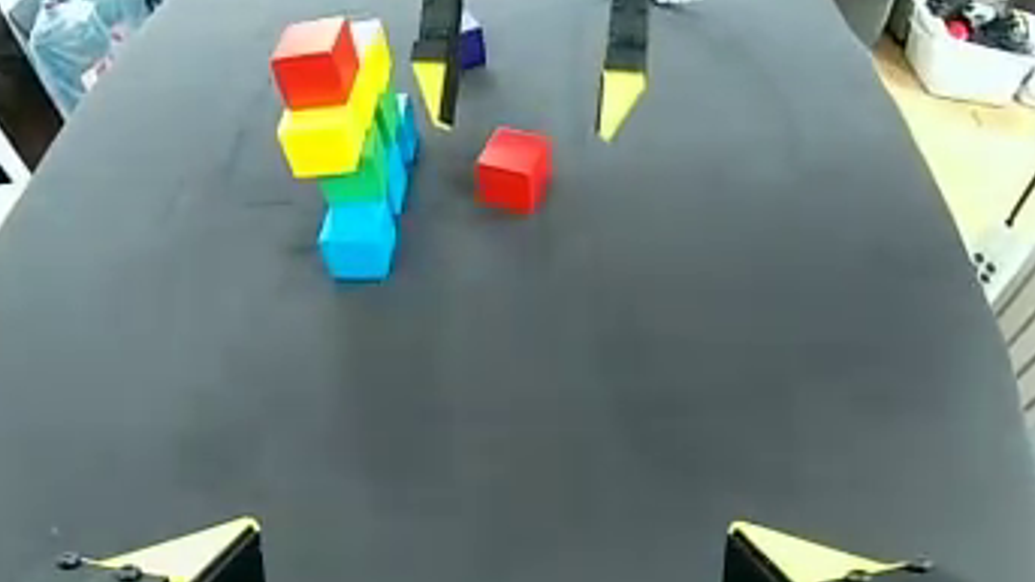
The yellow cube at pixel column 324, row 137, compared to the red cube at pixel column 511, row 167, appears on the left side in the image.
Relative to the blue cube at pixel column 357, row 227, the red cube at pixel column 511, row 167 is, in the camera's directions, 7.7 cm right, 3.2 cm up and 1.3 cm forward.
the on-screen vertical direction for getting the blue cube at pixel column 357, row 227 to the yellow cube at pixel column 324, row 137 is up
